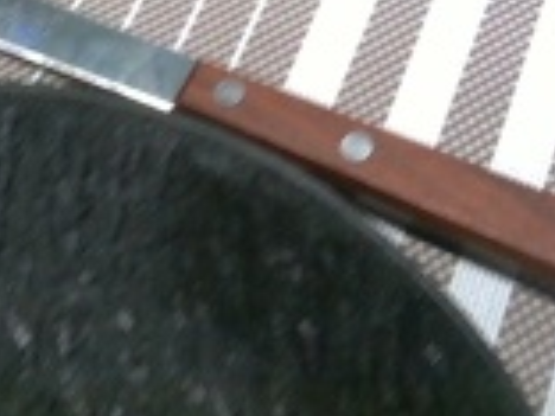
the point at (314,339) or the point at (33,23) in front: the point at (314,339)
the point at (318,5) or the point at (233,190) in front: the point at (233,190)
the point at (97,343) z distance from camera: 0.13 m
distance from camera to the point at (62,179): 0.14 m
